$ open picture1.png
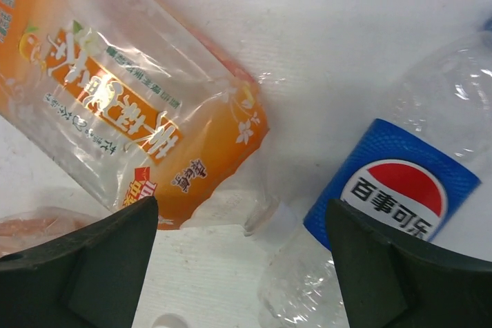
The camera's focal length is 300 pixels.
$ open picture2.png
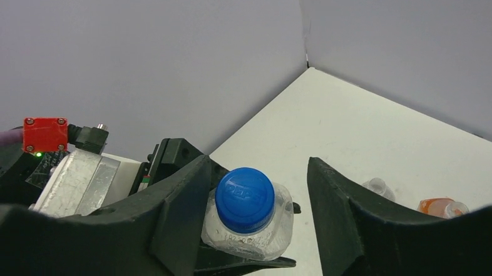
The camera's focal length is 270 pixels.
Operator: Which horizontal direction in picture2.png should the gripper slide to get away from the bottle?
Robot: Left.
